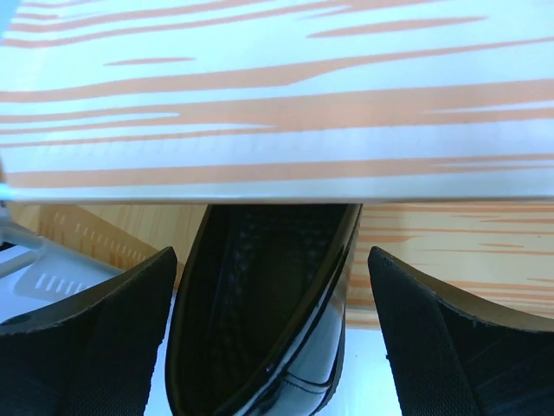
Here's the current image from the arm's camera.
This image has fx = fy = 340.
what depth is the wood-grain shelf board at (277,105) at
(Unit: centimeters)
It's about 7.0 cm away.

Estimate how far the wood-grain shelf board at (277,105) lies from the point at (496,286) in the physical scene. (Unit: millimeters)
Estimated: 188 mm.

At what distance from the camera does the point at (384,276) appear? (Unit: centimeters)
Looks like 12.7 cm.

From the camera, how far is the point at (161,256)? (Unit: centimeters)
13.6 cm or so.

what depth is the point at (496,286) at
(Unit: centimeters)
19.2 cm, roughly.

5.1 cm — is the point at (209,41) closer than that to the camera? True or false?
false

